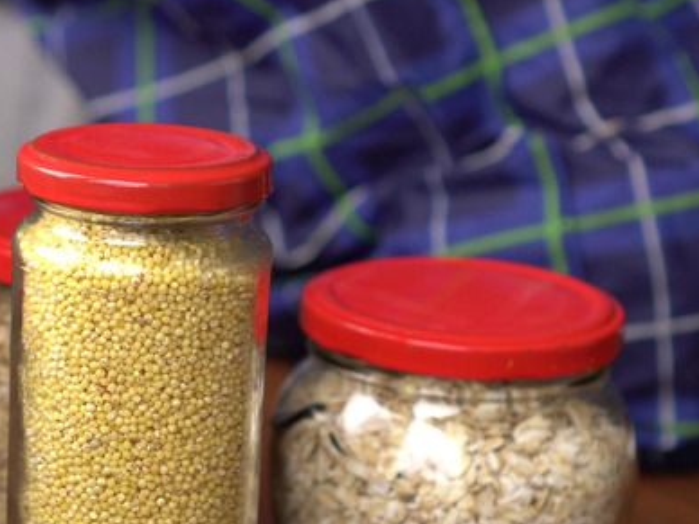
Roughly how long would you say the red plastic lid seen at (463, 319) is?
approx. 8.6 cm
Find the depth of the red plastic lid seen at (463, 319).
approx. 56.8 cm
